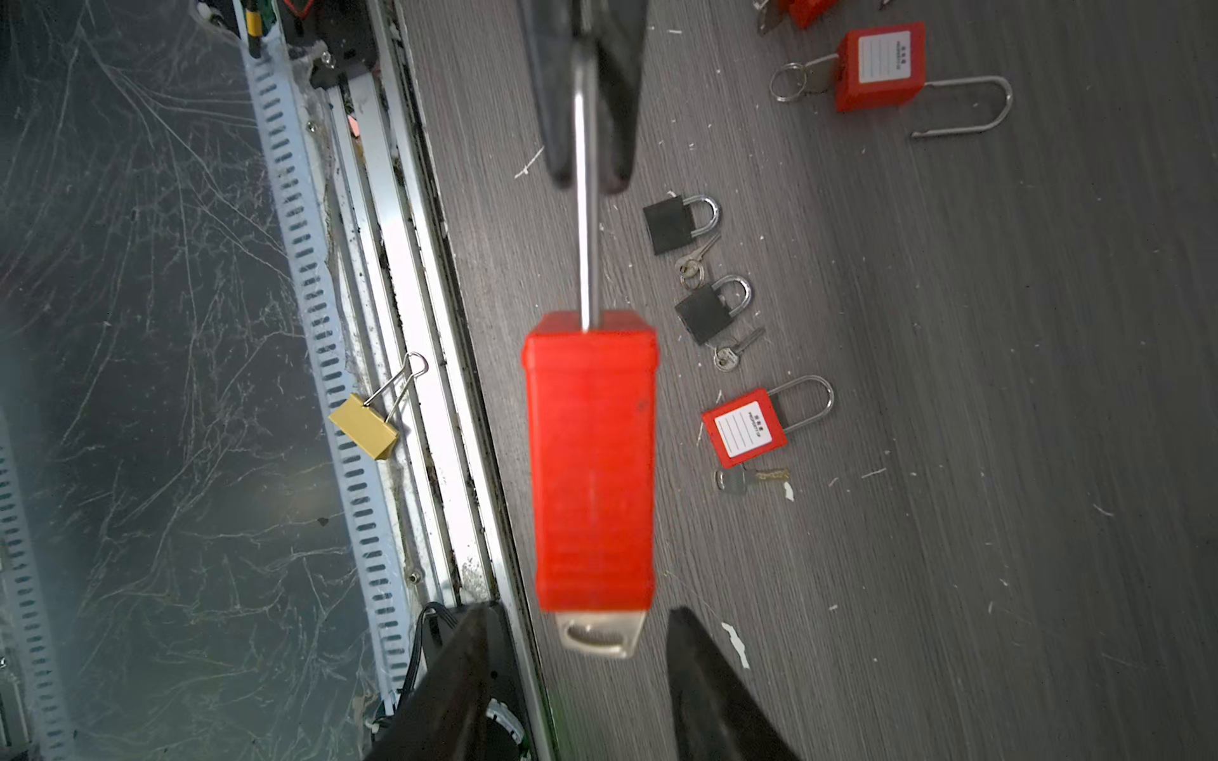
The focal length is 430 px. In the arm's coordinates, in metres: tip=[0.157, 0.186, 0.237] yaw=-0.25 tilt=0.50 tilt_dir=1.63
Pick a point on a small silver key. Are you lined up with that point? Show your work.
Small silver key: pixel (733, 482)
Where the gripper would land: (628, 458)
Offset right in the image: about 0.076 m
Offset up in the image: about -0.015 m
Image right, in the arm's axes = (cos(yaw), sin(yaw)) = (cos(-0.25), sin(-0.25)) = (0.969, -0.247)
Image up, in the arm's axes = (-sin(yaw), cos(yaw)) = (0.247, 0.969)
Move = offset right * image right + offset up * image up = 0.076 * (0.969, -0.247) + (-0.015) * (0.247, 0.969) = (0.070, -0.033) m
Target = tip + move = (0.157, 0.186) + (0.070, -0.033) = (0.227, 0.153) m
Distance to move = sqrt(0.070^2 + (-0.033)^2) = 0.077 m
Lined up (within 0.02 m)? 0.077 >= 0.02, so no
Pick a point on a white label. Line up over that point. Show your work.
White label: pixel (742, 426)
Where the gripper would land: (628, 458)
Offset right in the image: about 0.078 m
Offset up in the image: about 0.025 m
Image right, in the arm's axes = (cos(yaw), sin(yaw)) = (cos(-0.25), sin(-0.25)) = (0.969, -0.247)
Image up, in the arm's axes = (-sin(yaw), cos(yaw)) = (0.247, 0.969)
Move = offset right * image right + offset up * image up = 0.078 * (0.969, -0.247) + 0.025 * (0.247, 0.969) = (0.082, 0.005) m
Target = tip + move = (0.157, 0.186) + (0.082, 0.005) = (0.239, 0.191) m
Distance to move = sqrt(0.082^2 + 0.005^2) = 0.082 m
Lined up already (within 0.02 m)? 0.082 >= 0.02, so no
